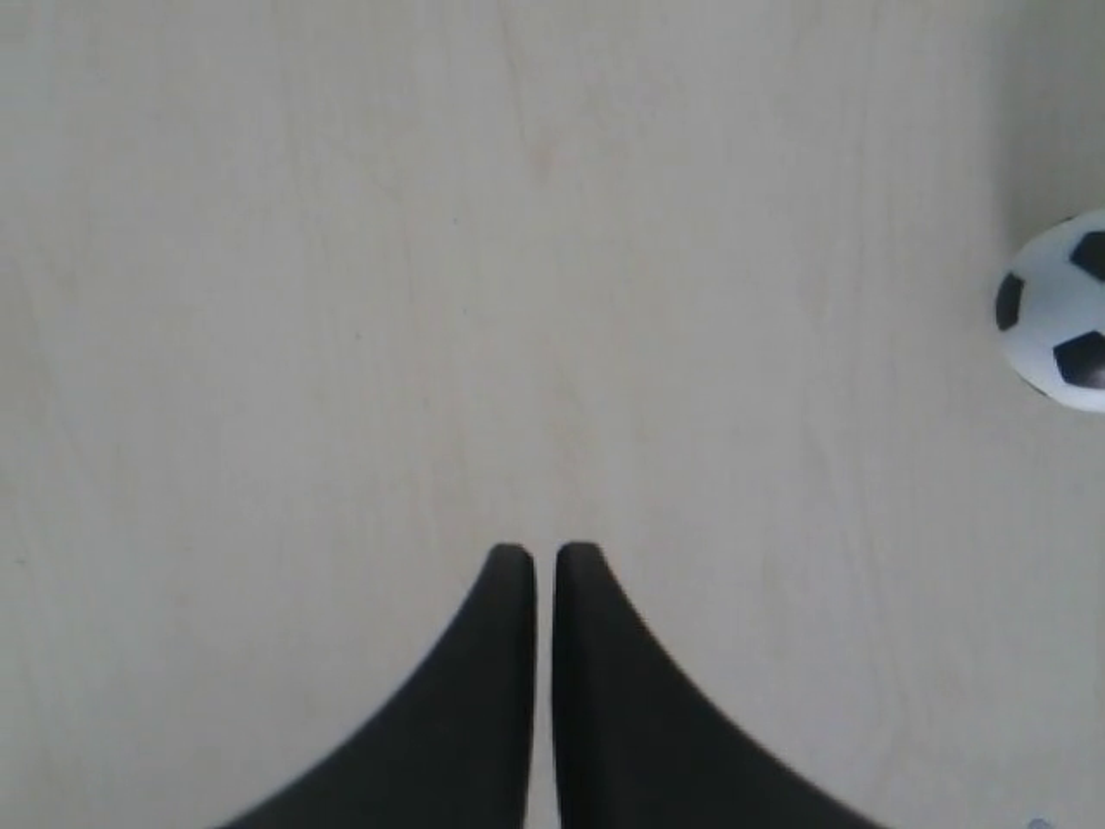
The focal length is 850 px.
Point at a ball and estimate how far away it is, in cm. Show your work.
Position in the image: (1057, 311)
Opposite edges: (1049, 228), (1049, 398)
Span in pixels = 398 - 228 = 170 px
Real span ≈ 3.0 cm
Distance from the camera = focal length × real span / span in pixels = 850 × 3.0 / 170 = 15.0 cm
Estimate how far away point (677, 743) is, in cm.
7.1
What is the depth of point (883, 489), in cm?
18.4
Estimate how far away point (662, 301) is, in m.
0.188
